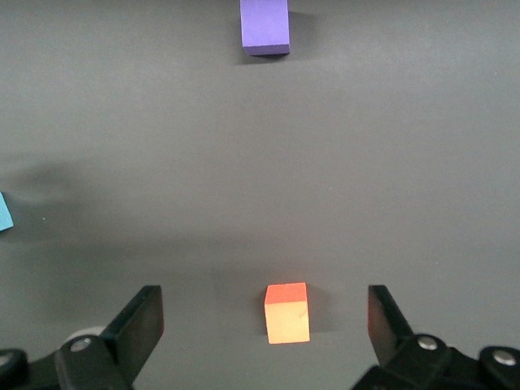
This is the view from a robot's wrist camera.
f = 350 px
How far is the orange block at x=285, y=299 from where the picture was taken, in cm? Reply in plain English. Looking through the camera, the orange block at x=285, y=299 is about 50.9 cm away.
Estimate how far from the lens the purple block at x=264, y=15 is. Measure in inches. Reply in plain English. The depth of the purple block at x=264, y=15 is 17.7 in.
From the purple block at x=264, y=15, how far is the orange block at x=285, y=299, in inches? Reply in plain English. Measured point to point, the purple block at x=264, y=15 and the orange block at x=285, y=299 are 15.4 in apart.
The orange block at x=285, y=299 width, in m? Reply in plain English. A grasp on the orange block at x=285, y=299 requires a jaw opening of about 0.060 m.
